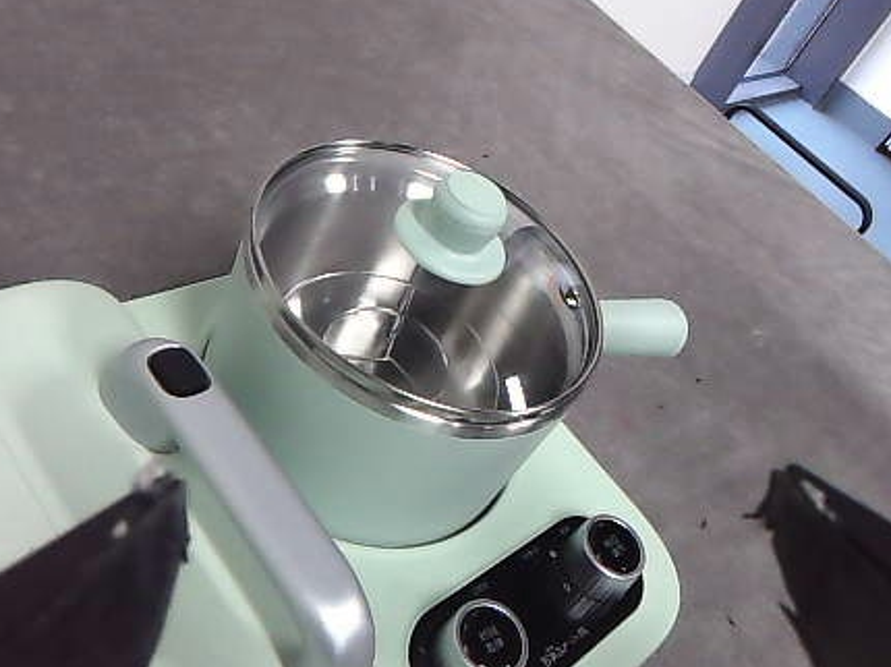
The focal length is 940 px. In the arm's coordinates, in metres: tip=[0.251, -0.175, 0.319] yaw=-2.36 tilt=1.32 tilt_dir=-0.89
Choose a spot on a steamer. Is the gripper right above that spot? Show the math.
Steamer: pixel (392, 421)
Where the gripper would land: below the image
Offset right in the image: about 0.021 m
Offset up in the image: about 0.162 m
Image right, in the arm's axes = (cos(yaw), sin(yaw)) = (cos(-2.36), sin(-2.36)) = (-0.710, -0.704)
Image up, in the arm's axes = (-sin(yaw), cos(yaw)) = (0.704, -0.710)
Move = offset right * image right + offset up * image up = 0.021 * (-0.710, -0.704) + 0.162 * (0.704, -0.710) = (0.099, -0.130) m
Target = tip + move = (0.251, -0.175) + (0.099, -0.130) = (0.350, -0.305) m
Distance to move = sqrt(0.099^2 + (-0.130)^2) = 0.163 m
Lined up (within 0.02 m)? 0.163 >= 0.02, so no
